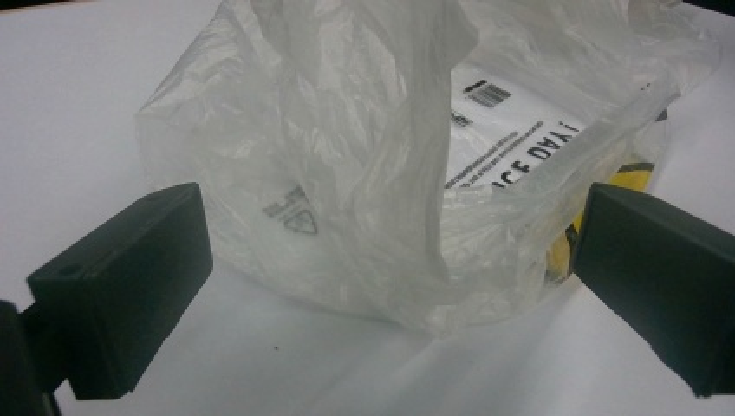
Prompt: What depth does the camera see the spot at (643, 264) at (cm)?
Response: 7.1 cm.

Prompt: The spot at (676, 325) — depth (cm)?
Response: 6.6 cm.

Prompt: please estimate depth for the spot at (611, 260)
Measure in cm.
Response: 7.8 cm.

